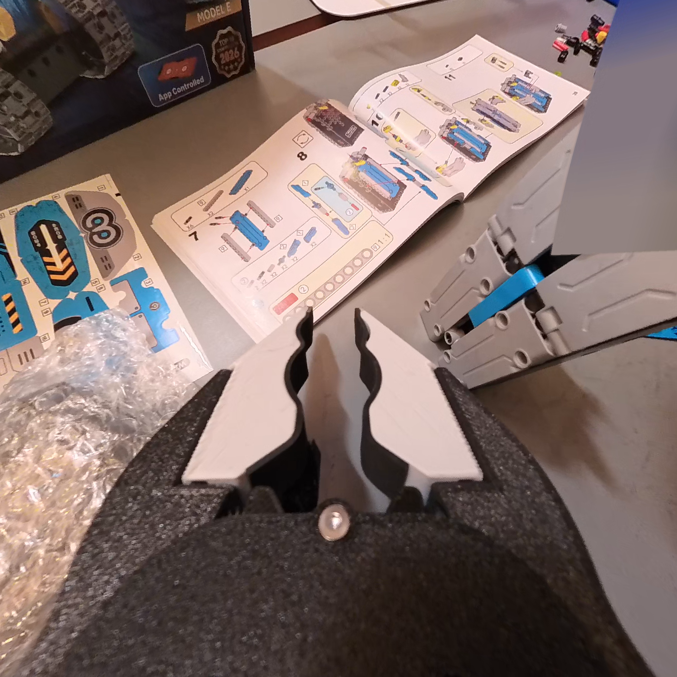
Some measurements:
How far away from the viewer does the sticker sheet @ <73, 249> sit? (in cm) Leave out the unit.
Answer: 17.8
Is pixel <125, 65> or is pixel <647, 655> the farther one from the camera?
Answer: pixel <125, 65>
Which has the lower depth value, pixel <46, 336> or pixel <247, 457>?
Answer: pixel <247, 457>
